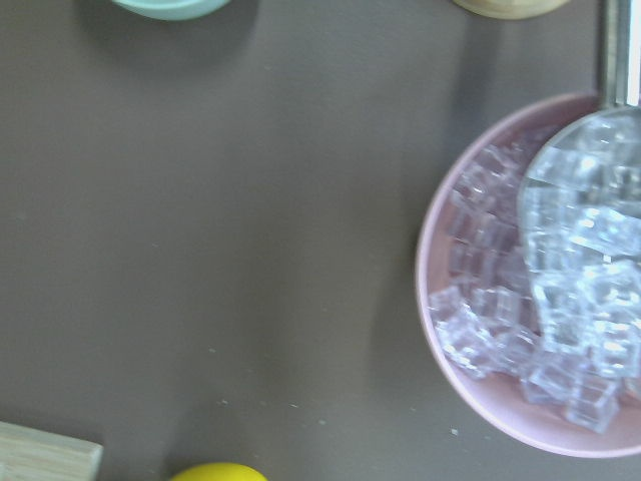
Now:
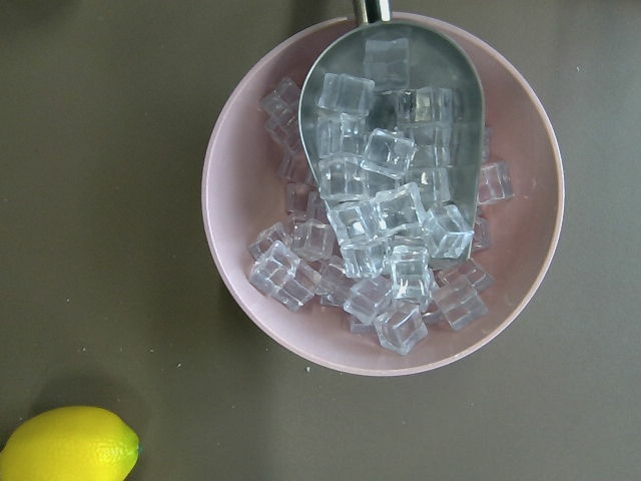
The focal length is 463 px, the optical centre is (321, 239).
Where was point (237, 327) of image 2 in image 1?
[384, 384]
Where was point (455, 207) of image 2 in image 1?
out of view
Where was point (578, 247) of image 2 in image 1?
out of view
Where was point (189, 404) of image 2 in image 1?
[330, 463]
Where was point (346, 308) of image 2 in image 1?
[532, 378]
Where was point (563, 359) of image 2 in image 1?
out of view
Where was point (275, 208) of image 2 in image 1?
[440, 268]
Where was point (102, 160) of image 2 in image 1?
[257, 208]
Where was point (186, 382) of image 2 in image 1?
[328, 439]
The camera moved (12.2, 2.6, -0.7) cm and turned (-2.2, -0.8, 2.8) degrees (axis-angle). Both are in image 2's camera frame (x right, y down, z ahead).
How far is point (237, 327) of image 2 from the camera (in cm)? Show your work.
In image 1: (384, 384)
Lens distortion: small
Corrected for the turn = (384, 384) rotated by (2.2, 0.8, -2.8) degrees = (396, 362)
Parallax in x = 396 - 237 = 159 px
Pixels from centre = 396 - 321 = 75 px
Depth = (focal length · move right - pixels from centre · move ahead) / parallax = (463 · 12.2 - 75 · (-0.7)) / 159 = (5648.6 - (-52.5)) / 159 = 5701.1 / 159 = 35.9 cm
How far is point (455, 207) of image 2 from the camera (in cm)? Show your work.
In image 1: out of view, so can't triangulate
Depth ≈ 26.9 cm
